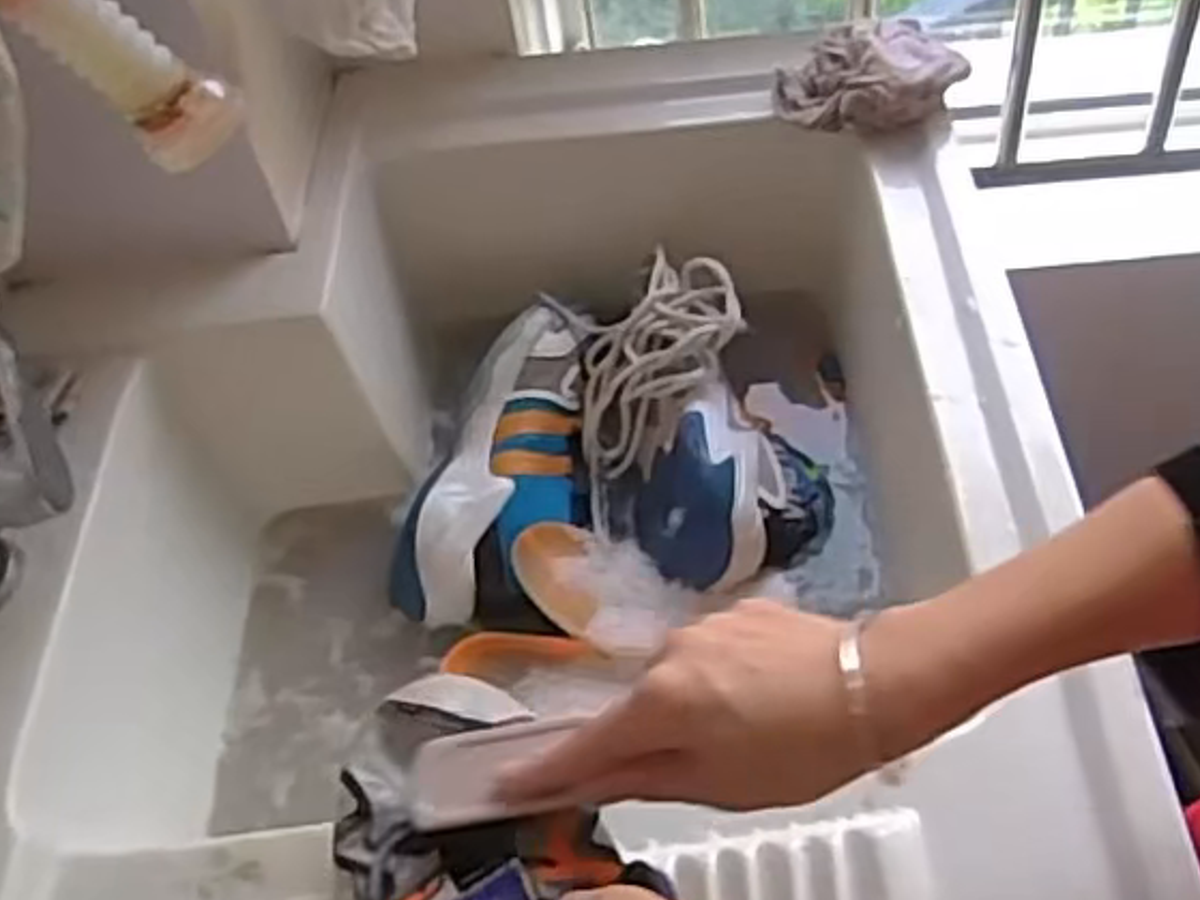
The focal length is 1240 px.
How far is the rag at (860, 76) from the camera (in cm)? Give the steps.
Edges: (775, 73), (970, 73)
Real size ≈ 13.5 cm
Apparent size = 970 − 775 = 195 px
Depth = focal length × real size ÷ apparent size = 1240 × 13.5 ÷ 195 = 85.8 cm
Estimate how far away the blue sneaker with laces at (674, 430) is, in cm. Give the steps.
Edges: (655, 251), (715, 587)
Real size ≈ 22.6 cm
Apparent size = √((715 − 655)² + (587 − 251)²) = 341 px
Depth = focal length × real size ÷ apparent size = 1240 × 22.6 ÷ 341 = 82.2 cm
